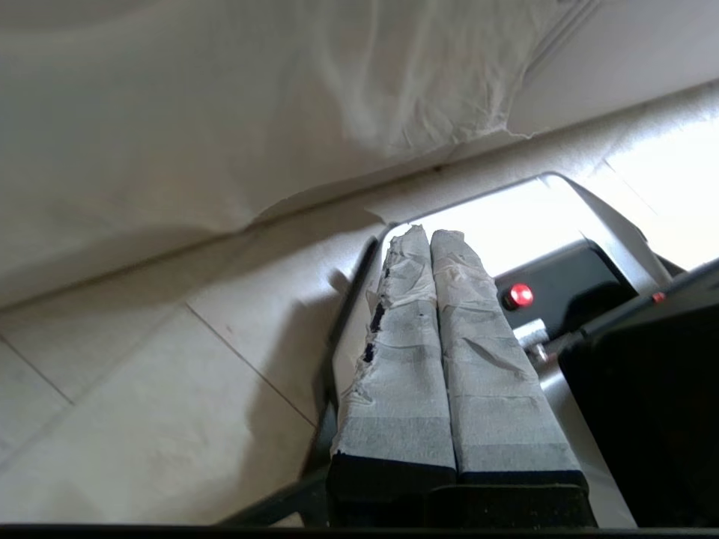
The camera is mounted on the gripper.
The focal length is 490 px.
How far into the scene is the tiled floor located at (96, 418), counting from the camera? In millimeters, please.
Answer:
Approx. 649 mm
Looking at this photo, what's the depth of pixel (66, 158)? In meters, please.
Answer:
Approx. 0.310 m
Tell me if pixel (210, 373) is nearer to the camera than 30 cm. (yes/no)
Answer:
No
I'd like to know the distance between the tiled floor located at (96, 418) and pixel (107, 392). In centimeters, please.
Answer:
Approx. 3.5 cm
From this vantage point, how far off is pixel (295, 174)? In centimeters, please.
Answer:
Approx. 44.9 cm
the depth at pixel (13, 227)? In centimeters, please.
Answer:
Approx. 36.6 cm
